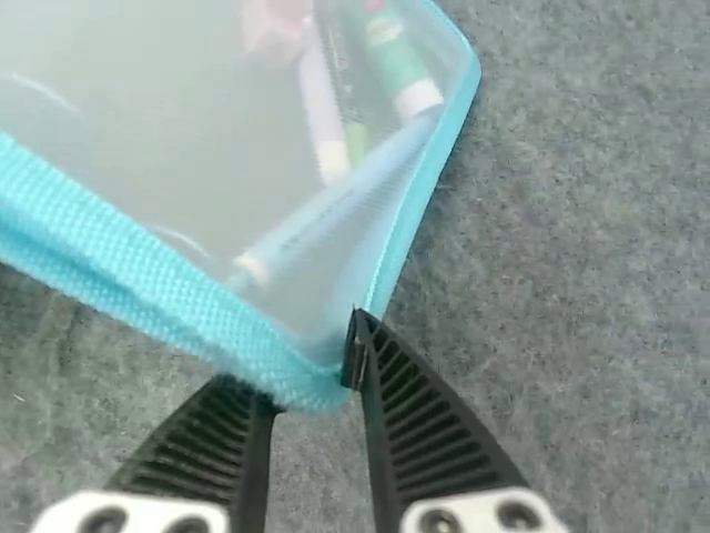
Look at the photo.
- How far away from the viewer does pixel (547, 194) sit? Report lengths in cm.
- 24.4 cm
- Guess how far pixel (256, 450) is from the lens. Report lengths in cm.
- 9.7 cm
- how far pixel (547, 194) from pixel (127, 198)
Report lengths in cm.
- 18.8 cm
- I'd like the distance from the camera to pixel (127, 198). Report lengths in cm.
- 19.3 cm
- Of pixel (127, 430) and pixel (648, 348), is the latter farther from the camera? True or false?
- true
